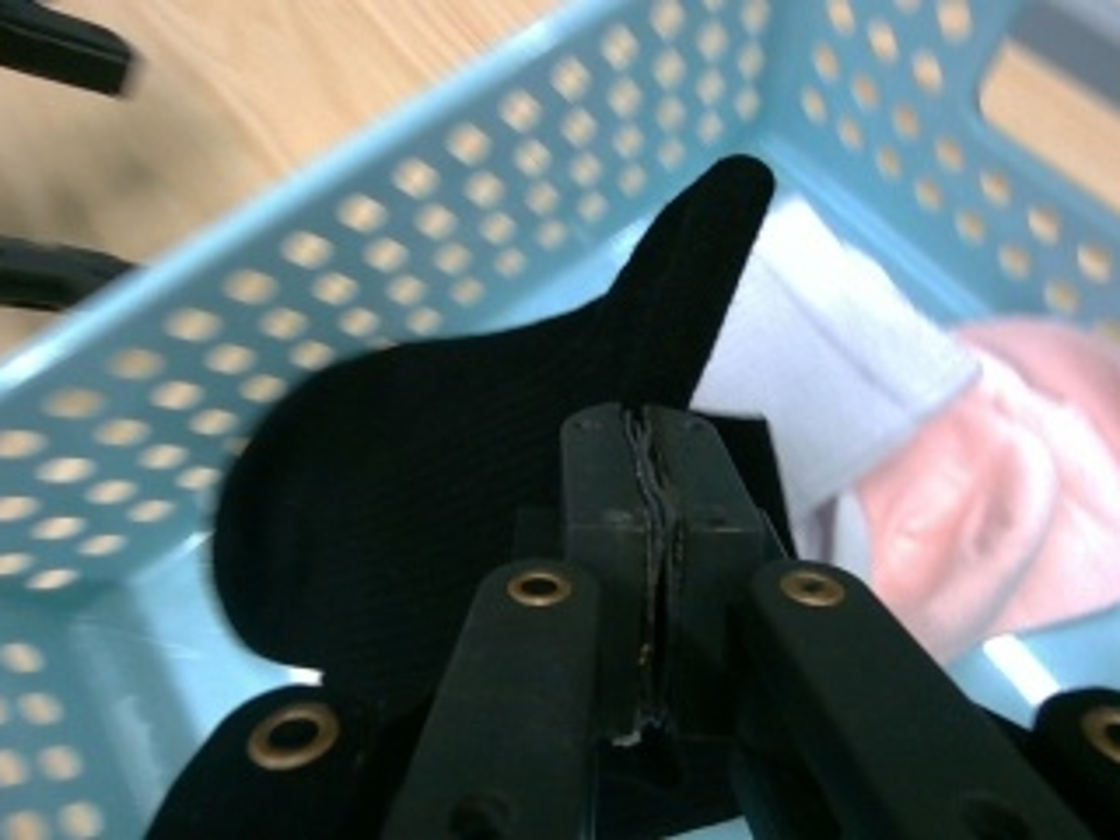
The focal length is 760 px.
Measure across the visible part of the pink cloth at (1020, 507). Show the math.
Physical size ≈ 7.8 cm
Endpoints: (961, 329), (1058, 621)
Size in the image = √((1058 − 961)² + (621 − 329)²) = 308 px
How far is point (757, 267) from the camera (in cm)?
20.0
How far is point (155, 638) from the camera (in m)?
0.211
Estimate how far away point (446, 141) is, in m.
0.173
